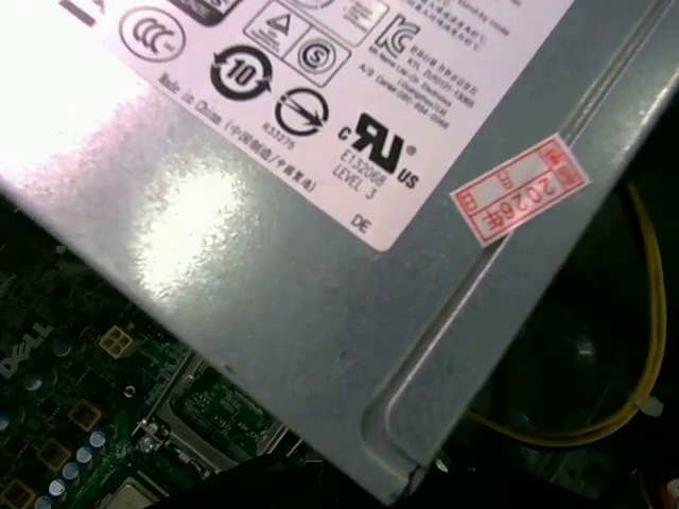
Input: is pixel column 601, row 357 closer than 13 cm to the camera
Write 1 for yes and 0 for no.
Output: 0
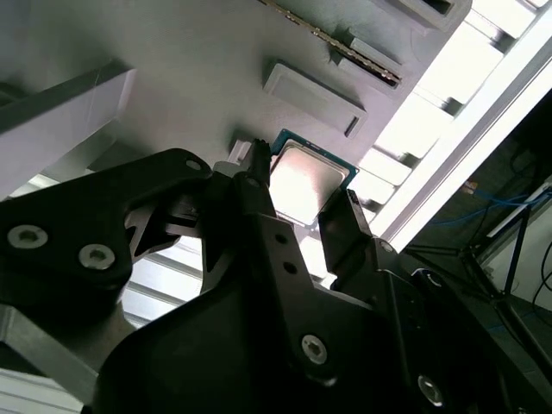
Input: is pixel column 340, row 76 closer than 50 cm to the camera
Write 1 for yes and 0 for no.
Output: 1
